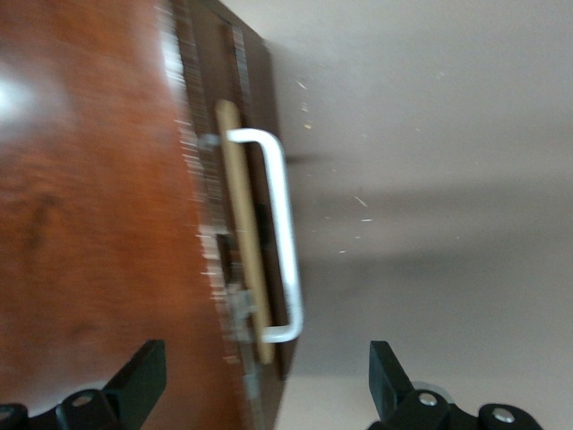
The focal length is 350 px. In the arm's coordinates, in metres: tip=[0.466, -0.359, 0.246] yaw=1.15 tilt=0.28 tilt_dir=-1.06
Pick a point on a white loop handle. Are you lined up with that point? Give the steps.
White loop handle: pixel (282, 233)
Spot straight below the gripper: (296, 266)
Error right in the image ~ -0.010 m
Error up in the image ~ 0.025 m
Image right, in the arm's axes = (cos(yaw), sin(yaw)) = (cos(1.15), sin(1.15)) = (0.408, 0.913)
Image up, in the arm's axes = (-sin(yaw), cos(yaw)) = (-0.913, 0.408)
Move = error right * image right + error up * image up = -0.010 * (0.408, 0.913) + 0.025 * (-0.913, 0.408) = (-0.027, 0.001) m
Target = tip + move = (0.466, -0.359) + (-0.027, 0.001) = (0.439, -0.358) m
Distance to move = sqrt((-0.027)**2 + 0.001**2) = 0.027 m
Lined up (within 0.02 m)? 0.027 >= 0.02, so no
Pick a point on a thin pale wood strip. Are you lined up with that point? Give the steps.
Thin pale wood strip: pixel (242, 224)
Spot straight below the gripper: (296, 266)
Error right in the image ~ -0.038 m
Error up in the image ~ 0.032 m
Image right, in the arm's axes = (cos(yaw), sin(yaw)) = (cos(1.15), sin(1.15)) = (0.408, 0.913)
Image up, in the arm's axes = (-sin(yaw), cos(yaw)) = (-0.913, 0.408)
Move = error right * image right + error up * image up = -0.038 * (0.408, 0.913) + 0.032 * (-0.913, 0.408) = (-0.045, -0.022) m
Target = tip + move = (0.466, -0.359) + (-0.045, -0.022) = (0.421, -0.381) m
Distance to move = sqrt((-0.045)**2 + (-0.022)**2) = 0.050 m
Lined up (within 0.02 m)? 0.050 >= 0.02, so no
